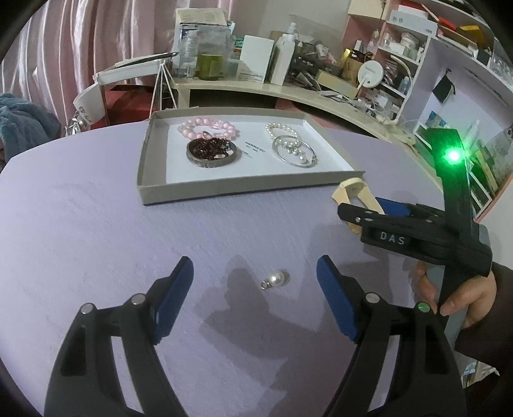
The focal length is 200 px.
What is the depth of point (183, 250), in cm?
16.0
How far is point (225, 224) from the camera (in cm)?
18.6
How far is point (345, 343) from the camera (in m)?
0.127
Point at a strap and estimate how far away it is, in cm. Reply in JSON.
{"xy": [349, 189], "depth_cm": 22.1}
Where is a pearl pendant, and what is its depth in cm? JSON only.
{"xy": [275, 280], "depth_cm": 15.1}
